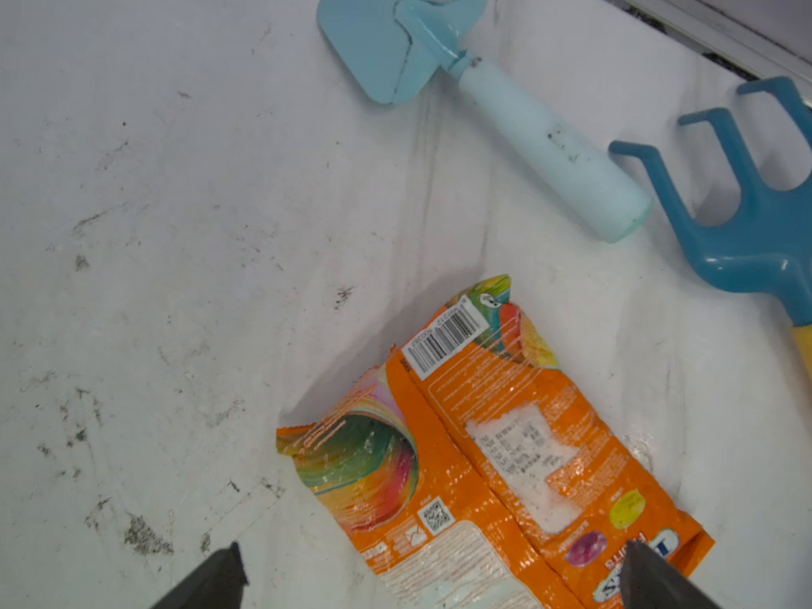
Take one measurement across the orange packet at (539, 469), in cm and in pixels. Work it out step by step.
Actual size ~ 5.2 cm
Edge pixels: (501, 500), (602, 422)
Size in pixels = sqrt((602 - 501)**2 + (500 - 422)**2) = 128 px
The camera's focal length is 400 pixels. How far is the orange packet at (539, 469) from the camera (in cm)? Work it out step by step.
Depth = focal length * actual size / size in pixels = 400 * 5.2 / 128 = 16.2 cm
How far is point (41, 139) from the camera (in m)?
0.22
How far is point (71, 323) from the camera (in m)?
0.21
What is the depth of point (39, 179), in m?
0.22
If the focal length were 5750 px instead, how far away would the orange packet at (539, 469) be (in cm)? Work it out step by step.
Depth = focal length * actual size / size in pixels = 5750 * 5.2 / 128 = 233.6 cm
